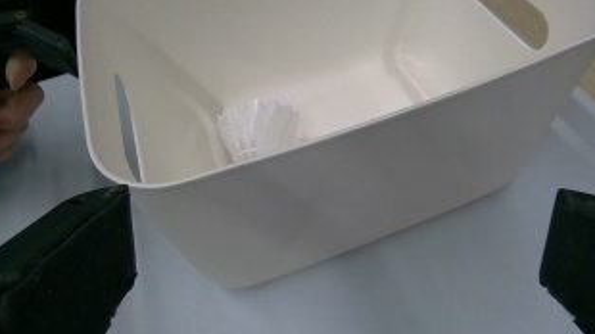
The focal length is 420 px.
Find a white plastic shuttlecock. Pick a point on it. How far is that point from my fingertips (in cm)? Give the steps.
Where the fingertips would meet: pixel (327, 191), depth ~ 11.2 cm
White plastic shuttlecock: pixel (258, 123), depth ~ 34.4 cm
Forward = object depth - fingertip depth = 34.4 - 11.2 = 23.2 cm
Right of the fingertips ~ -3.9 cm
Down from the fingertips ~ -4.2 cm
Distance = sqrt(forward**2 + right**2 + down**2) = sqrt(23.2**2 + (-3.9)**2 + (-4.2)**2) = 23.9 cm
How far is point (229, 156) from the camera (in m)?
0.344
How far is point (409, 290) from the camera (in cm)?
27.2
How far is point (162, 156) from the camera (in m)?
0.283
